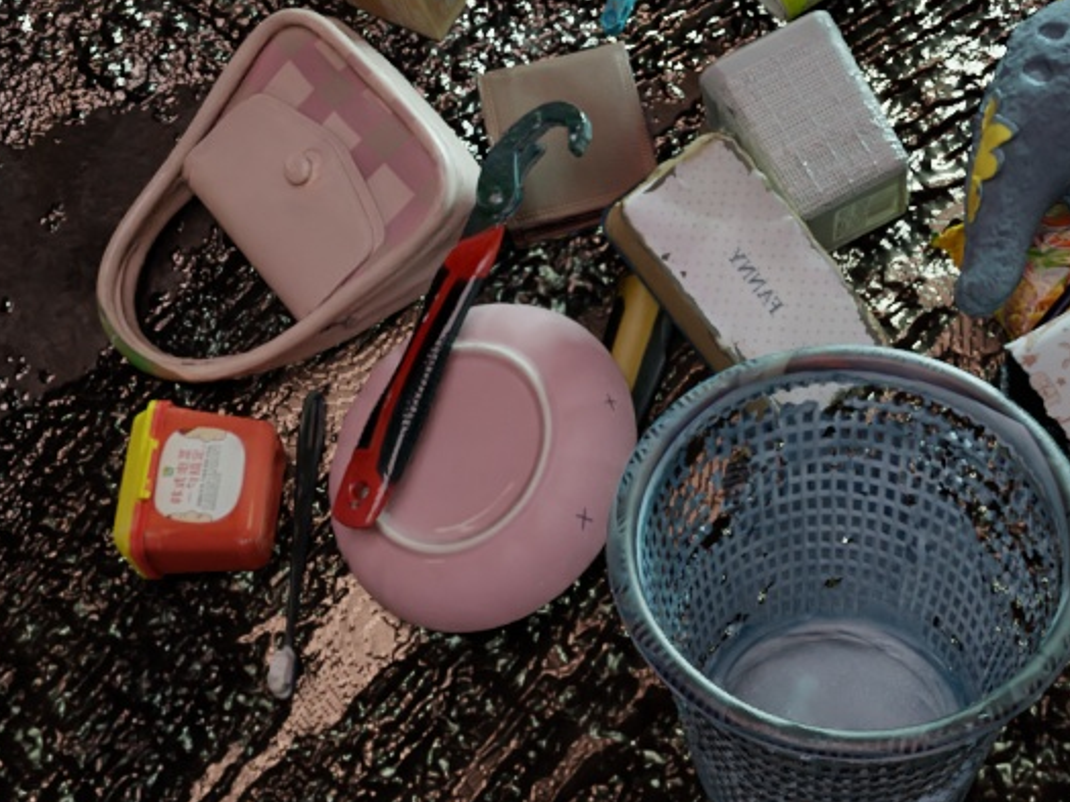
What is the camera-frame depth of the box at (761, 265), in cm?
107.4
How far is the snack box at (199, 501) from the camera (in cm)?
106.4
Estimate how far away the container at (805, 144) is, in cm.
113.6
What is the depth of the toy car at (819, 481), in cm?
106.3
